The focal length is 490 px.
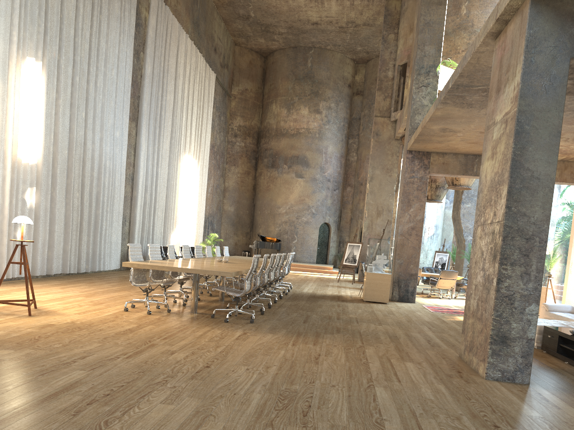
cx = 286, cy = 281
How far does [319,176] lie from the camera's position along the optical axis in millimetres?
26240

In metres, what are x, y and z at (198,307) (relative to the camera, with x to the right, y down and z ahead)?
(-1.54, 0.44, 8.55)

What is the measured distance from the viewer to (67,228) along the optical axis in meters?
11.5

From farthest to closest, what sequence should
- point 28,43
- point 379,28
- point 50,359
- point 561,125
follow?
point 379,28 → point 28,43 → point 561,125 → point 50,359

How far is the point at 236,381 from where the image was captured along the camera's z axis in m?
4.24

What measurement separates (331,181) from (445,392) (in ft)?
75.8

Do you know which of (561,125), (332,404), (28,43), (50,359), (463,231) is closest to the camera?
(332,404)

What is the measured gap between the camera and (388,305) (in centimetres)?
1147

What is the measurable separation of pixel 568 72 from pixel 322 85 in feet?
74.1

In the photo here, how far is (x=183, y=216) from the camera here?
65.1ft

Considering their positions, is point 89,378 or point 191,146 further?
point 191,146

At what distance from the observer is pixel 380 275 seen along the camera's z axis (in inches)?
465

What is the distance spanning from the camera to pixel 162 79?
1644 centimetres

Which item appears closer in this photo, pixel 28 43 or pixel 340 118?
pixel 28 43

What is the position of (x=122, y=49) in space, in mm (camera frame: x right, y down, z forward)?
(-4471, -6312, 13387)

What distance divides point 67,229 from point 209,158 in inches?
509

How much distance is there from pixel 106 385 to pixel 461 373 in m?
3.56

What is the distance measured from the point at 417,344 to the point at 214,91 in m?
19.9

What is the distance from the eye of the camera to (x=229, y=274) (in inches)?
269

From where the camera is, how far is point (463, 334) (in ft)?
19.9

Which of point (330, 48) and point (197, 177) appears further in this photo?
point (330, 48)

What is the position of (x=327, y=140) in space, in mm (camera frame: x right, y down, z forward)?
(2132, -7524, 26202)

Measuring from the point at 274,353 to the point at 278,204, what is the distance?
70.7ft
